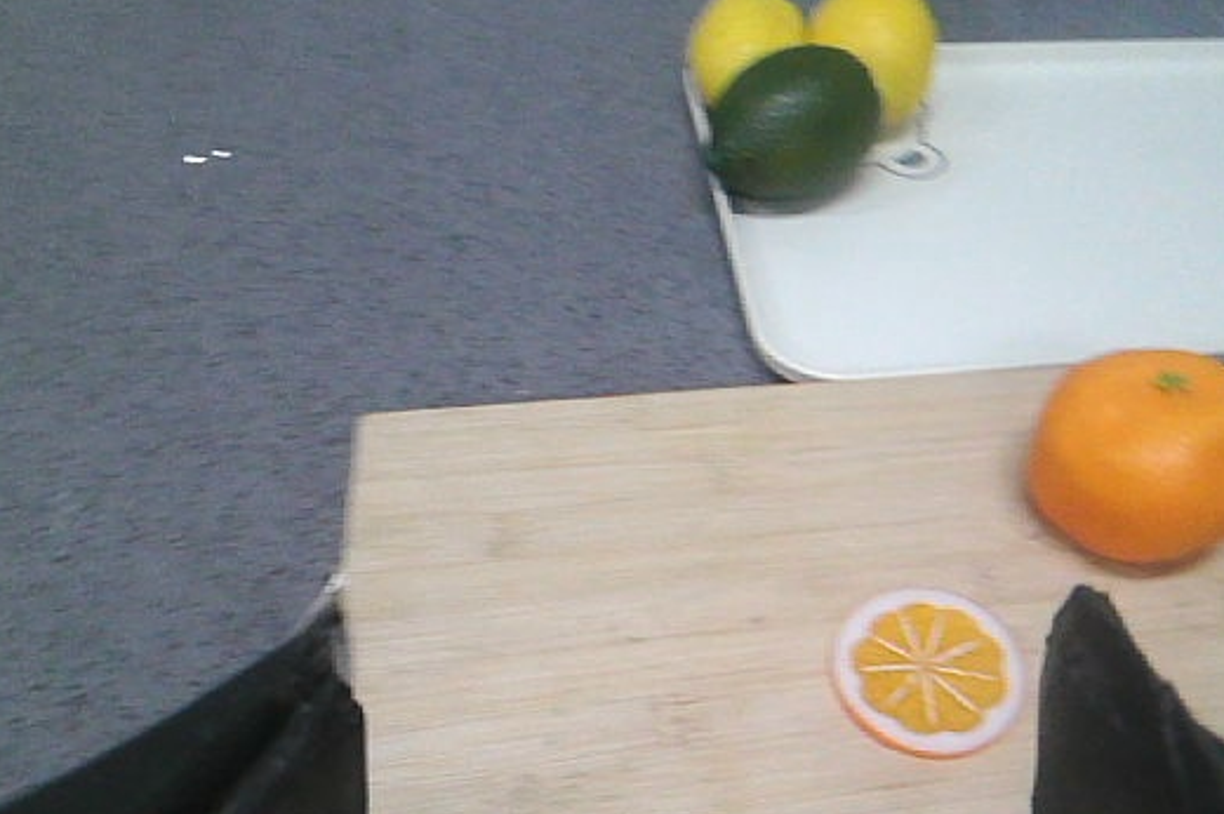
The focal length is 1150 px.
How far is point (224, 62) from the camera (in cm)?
58.5
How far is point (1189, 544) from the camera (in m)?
0.36
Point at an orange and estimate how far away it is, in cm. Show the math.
Location: (1154, 441)
Endpoints: (1124, 561), (1176, 351)
Size in pixels = √((1176 − 1124)² + (561 − 351)²) = 216 px
Physical size ≈ 6.9 cm
Distance from the camera = focal length × physical size / size in pixels = 1150 × 6.9 / 216 = 36.7 cm
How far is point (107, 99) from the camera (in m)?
0.55
